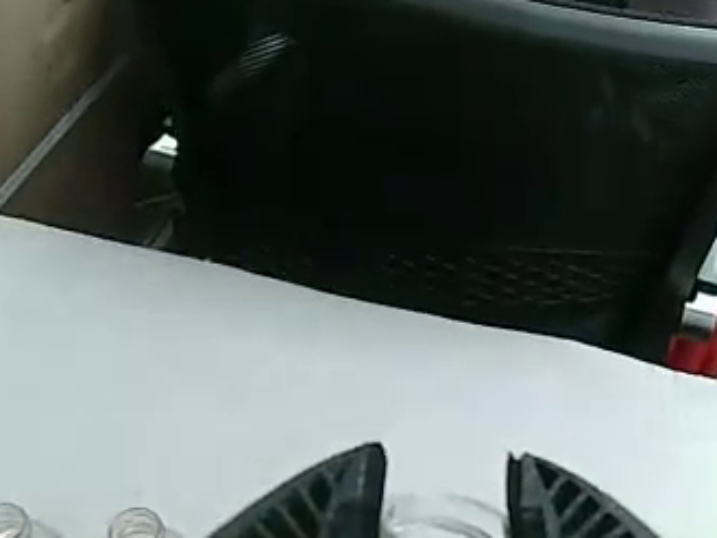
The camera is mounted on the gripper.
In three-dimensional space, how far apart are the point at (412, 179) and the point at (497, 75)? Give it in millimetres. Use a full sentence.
In the real scene, the point at (412, 179) and the point at (497, 75) are separated by 126 millimetres, point to point.
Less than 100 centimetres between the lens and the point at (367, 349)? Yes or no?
yes
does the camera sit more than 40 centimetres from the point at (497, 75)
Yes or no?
yes
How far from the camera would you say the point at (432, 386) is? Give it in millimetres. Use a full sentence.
Measured from the camera, the point at (432, 386) is 542 millimetres away.
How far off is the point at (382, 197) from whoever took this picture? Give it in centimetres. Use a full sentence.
The z-distance from the camera to the point at (382, 197) is 73 centimetres.
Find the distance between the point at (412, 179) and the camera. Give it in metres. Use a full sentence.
From where the picture was taken, the point at (412, 179) is about 0.71 metres away.
